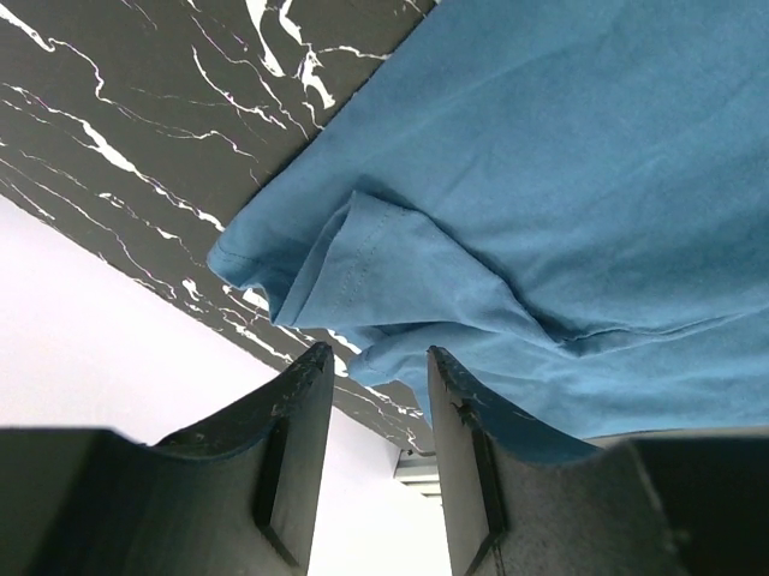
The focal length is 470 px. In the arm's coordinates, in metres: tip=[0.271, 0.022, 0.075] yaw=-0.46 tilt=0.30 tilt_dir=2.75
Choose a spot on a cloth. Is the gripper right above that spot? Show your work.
Cloth: at (535, 201)
Going straight down, the gripper lands at: (425, 232)
Error right in the picture ≈ 0.037 m
Error up in the picture ≈ 0.023 m
Picture right, in the arm's axes = (cos(yaw), sin(yaw)) = (cos(-0.46), sin(-0.46)) = (0.896, -0.444)
Picture up, in the arm's axes = (-sin(yaw), cos(yaw)) = (0.444, 0.896)
Move = error right × picture right + error up × picture up = 0.037 × (0.896, -0.444) + 0.023 × (0.444, 0.896) = (0.043, 0.004) m
New position = tip + move = (0.271, 0.022) + (0.043, 0.004) = (0.314, 0.026) m
Length of the move = √(0.043² + 0.004²) = 0.043 m
Lined up (within 0.02 m)? 0.043 ≥ 0.02, so no
